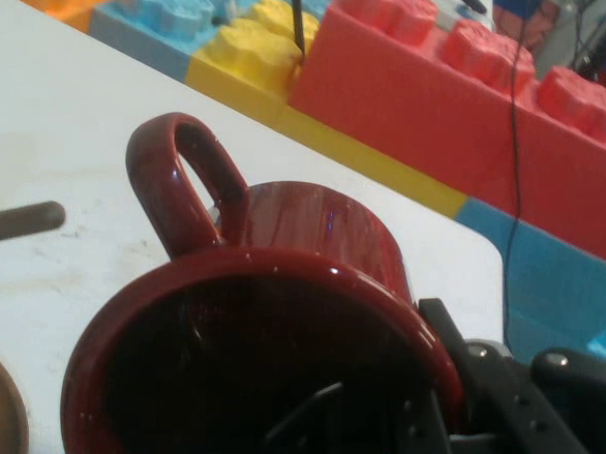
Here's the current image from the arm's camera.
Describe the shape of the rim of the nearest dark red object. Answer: The rim is round.
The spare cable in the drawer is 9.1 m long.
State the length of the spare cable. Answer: 9.1 m
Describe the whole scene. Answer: A white tabletop holds glossy dark red mugs, seen up close from above. Large, colourful toy bricks in red, yellow and blue line the far side of the table. Black gripper parts show at the lower right.
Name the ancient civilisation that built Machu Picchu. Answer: The Inca
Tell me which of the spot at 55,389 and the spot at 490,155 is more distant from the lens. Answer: the spot at 490,155
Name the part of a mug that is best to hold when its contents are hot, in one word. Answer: Handle
